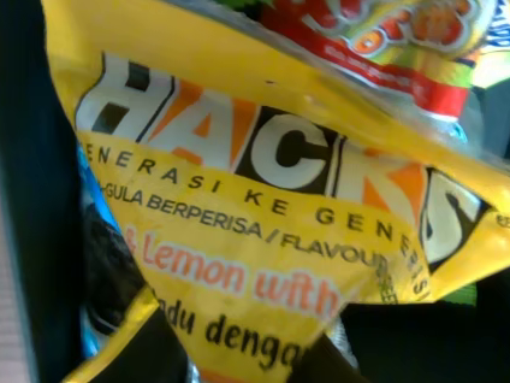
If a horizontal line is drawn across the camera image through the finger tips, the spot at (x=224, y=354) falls below it.
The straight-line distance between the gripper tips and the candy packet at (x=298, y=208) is 0.038 m.
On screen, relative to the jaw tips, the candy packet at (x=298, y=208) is higher.
